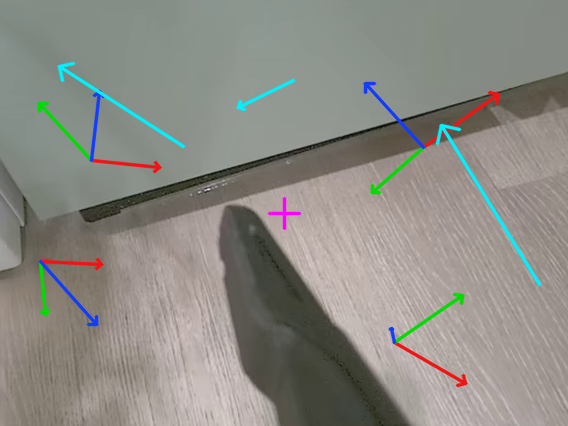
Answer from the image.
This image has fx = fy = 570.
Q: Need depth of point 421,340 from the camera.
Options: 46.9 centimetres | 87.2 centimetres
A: 46.9 centimetres
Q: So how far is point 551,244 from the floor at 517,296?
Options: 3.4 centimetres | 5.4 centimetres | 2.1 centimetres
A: 5.4 centimetres
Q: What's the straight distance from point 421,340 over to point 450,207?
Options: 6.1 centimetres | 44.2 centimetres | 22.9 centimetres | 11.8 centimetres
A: 11.8 centimetres
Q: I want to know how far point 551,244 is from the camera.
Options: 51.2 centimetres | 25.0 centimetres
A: 51.2 centimetres
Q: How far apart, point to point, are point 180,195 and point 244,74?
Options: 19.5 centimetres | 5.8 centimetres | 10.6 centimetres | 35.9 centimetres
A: 19.5 centimetres
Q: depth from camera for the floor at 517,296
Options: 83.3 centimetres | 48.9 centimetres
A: 48.9 centimetres
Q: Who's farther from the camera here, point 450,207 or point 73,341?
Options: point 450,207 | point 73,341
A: point 450,207
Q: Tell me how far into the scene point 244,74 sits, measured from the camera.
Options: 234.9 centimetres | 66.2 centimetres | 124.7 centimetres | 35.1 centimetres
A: 35.1 centimetres
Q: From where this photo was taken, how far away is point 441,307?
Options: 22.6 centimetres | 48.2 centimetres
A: 48.2 centimetres
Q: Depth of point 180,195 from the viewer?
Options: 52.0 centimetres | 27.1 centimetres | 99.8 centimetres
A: 52.0 centimetres
